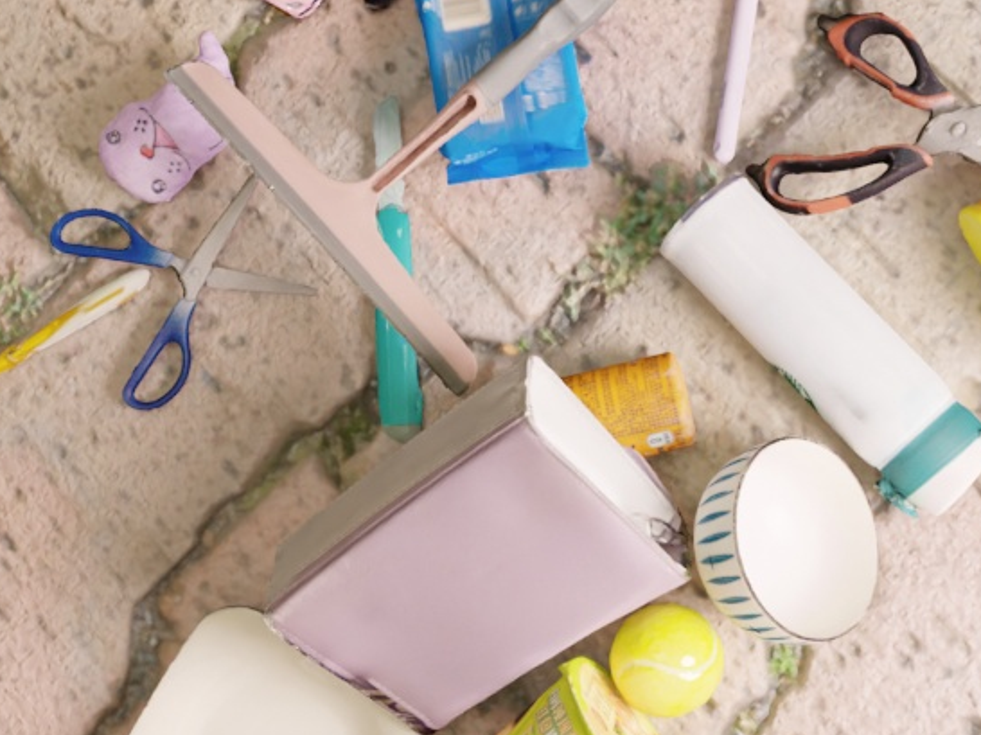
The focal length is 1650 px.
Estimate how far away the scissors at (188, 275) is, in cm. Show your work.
Edge pixels: (130, 373), (314, 288)
Actual size across the line of sight ≈ 12.7 cm
Size in pixels = √((314 - 130)² + (373 - 288)²) = 203 px
Depth = focal length × actual size / size in pixels = 1650 × 12.7 / 203 = 103.2 cm
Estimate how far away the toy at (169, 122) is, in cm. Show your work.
Edge pixels: (108, 175), (230, 63)
Actual size across the line of sight ≈ 10.4 cm
Size in pixels = √((230 - 108)² + (175 - 63)²) = 166 px
Depth = focal length × actual size / size in pixels = 1650 × 10.4 / 166 = 103.4 cm
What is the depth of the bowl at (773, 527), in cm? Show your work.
Edge pixels: (785, 437), (785, 643)
Actual size across the line of sight ≈ 11.7 cm
Size in pixels = 643 - 437 = 206 px
Depth = focal length × actual size / size in pixels = 1650 × 11.7 / 206 = 93.7 cm
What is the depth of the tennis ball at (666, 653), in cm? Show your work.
Edge pixels: (608, 660), (724, 660)
Actual size across the line of sight ≈ 6.7 cm
Size in pixels = 724 - 608 = 116 px
Depth = focal length × actual size / size in pixels = 1650 × 6.7 / 116 = 95.3 cm
